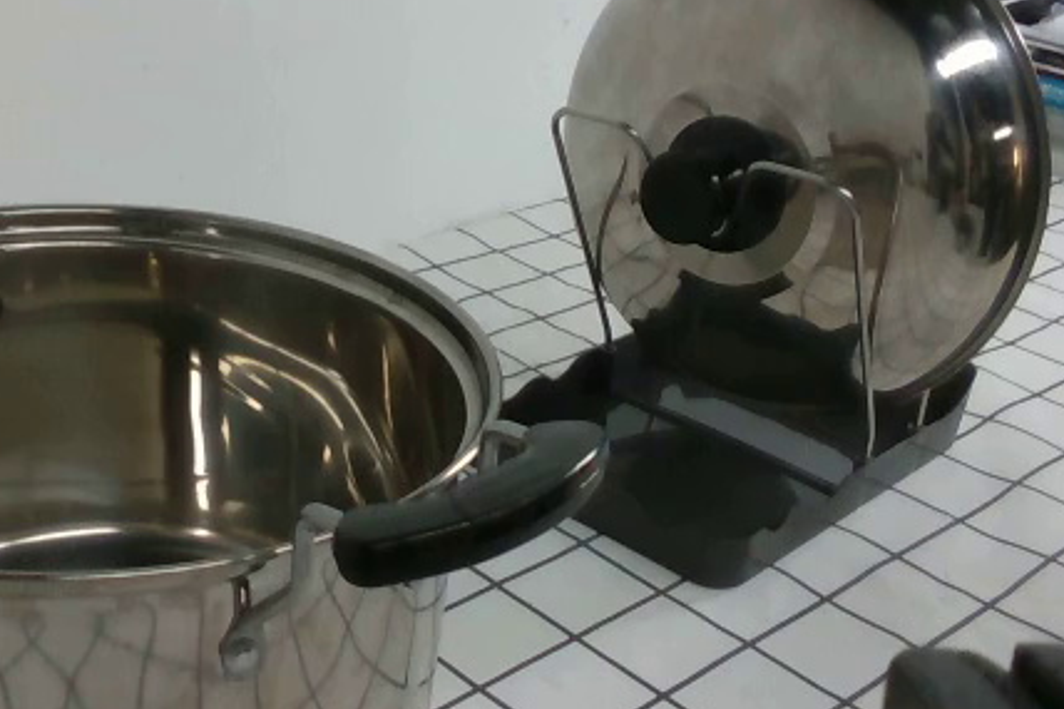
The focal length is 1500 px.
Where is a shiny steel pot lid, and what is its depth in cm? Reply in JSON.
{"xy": [801, 28], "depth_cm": 54.6}
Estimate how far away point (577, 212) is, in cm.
63.4
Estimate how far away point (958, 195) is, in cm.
53.2
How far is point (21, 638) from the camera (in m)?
0.335
